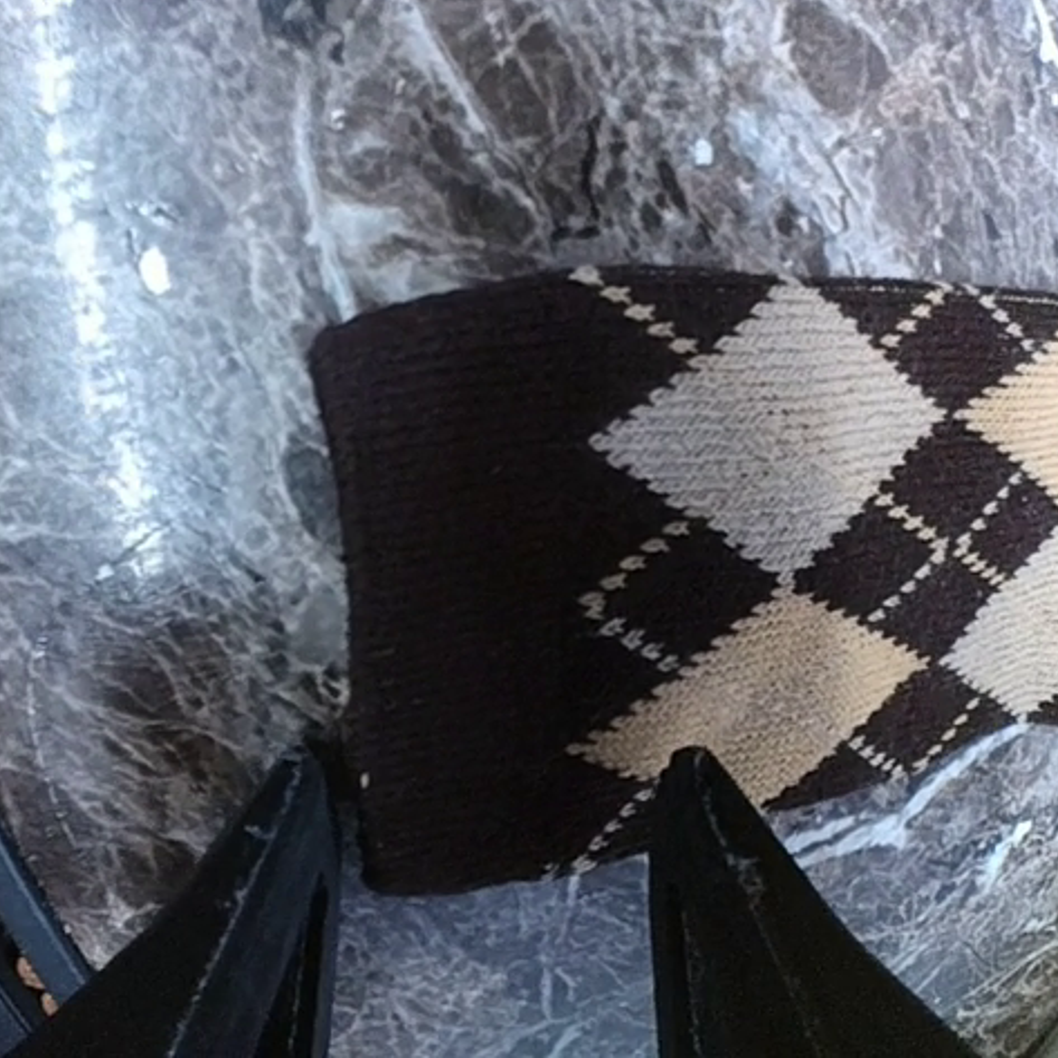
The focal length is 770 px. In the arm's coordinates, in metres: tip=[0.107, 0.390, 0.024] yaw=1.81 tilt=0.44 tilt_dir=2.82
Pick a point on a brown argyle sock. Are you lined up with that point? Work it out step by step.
Brown argyle sock: at (826, 533)
Going straight down, the gripper lands at: (480, 757)
Gap right in the picture ≈ 0.044 m
Gap up in the picture ≈ 0.026 m
Picture right, in the arm's axes = (cos(yaw), sin(yaw)) = (cos(1.81), sin(1.81)) = (-0.237, 0.972)
Picture up, in the arm's axes = (-sin(yaw), cos(yaw)) = (-0.972, -0.237)
Move = gap right × picture right + gap up × picture up = 0.044 × (-0.237, 0.972) + 0.026 × (-0.972, -0.237) = (-0.036, 0.037) m
Target = tip + move = (0.107, 0.390) + (-0.036, 0.037) = (0.071, 0.427) m
Length of the move = √((-0.036)² + 0.037²) = 0.052 m
Lined up (within 0.02 m)? 0.052 ≥ 0.02, so no
